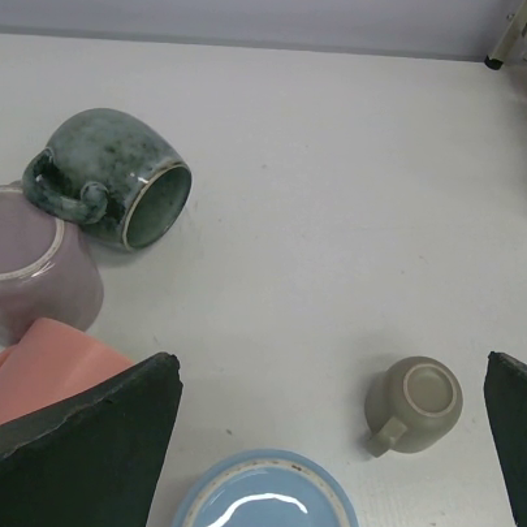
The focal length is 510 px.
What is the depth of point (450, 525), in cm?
37.0
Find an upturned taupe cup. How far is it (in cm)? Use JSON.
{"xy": [414, 401], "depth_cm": 35.4}
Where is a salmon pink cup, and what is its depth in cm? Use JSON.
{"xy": [40, 374], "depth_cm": 28.4}
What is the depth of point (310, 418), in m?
0.386
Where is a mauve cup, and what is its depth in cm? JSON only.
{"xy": [8, 260], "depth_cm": 30.6}
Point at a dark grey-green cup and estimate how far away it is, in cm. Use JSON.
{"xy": [113, 177], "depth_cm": 34.6}
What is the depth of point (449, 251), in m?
0.492
